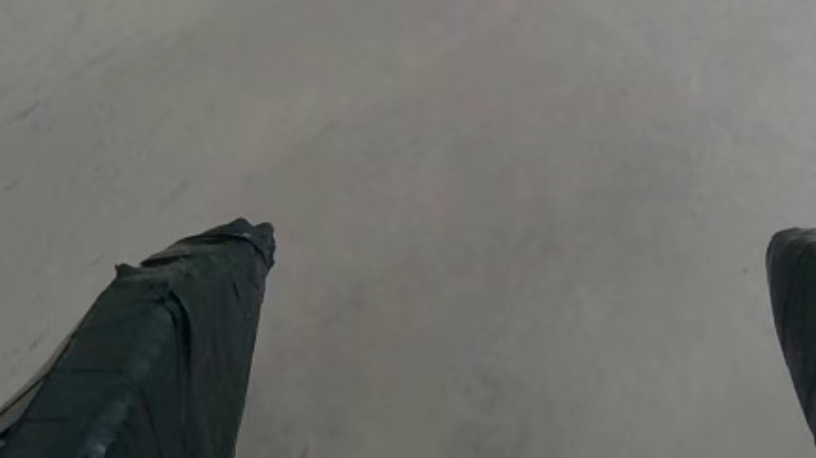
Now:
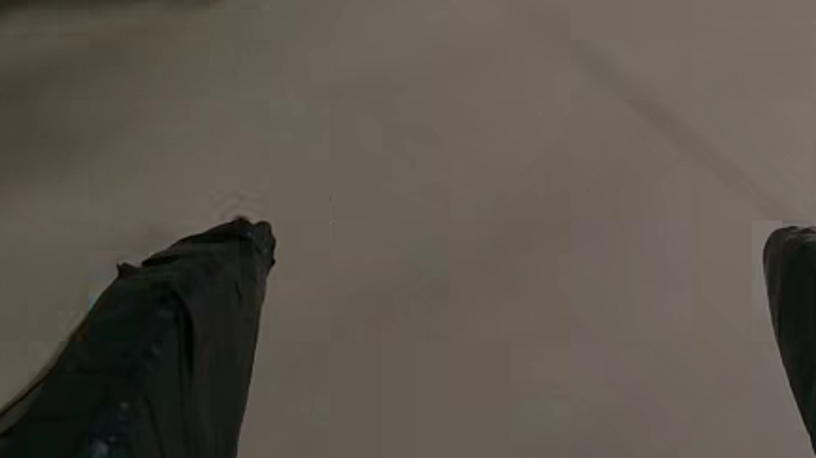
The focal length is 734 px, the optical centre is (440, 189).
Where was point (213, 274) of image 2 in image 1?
on the gripper
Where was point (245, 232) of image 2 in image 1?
on the gripper
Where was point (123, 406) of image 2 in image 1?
on the gripper
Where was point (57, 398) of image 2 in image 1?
on the gripper
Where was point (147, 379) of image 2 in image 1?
on the gripper
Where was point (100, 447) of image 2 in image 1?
on the gripper
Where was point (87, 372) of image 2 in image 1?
on the gripper
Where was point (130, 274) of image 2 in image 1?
on the gripper
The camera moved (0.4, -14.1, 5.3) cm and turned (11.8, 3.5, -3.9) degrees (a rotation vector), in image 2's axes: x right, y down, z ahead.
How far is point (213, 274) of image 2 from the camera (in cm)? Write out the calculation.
In image 1: it moves with the camera, so can't triangulate
Depth by eye: about 7.8 cm
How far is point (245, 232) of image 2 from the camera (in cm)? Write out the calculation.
In image 1: it moves with the camera, so can't triangulate
Depth by eye: about 9.7 cm
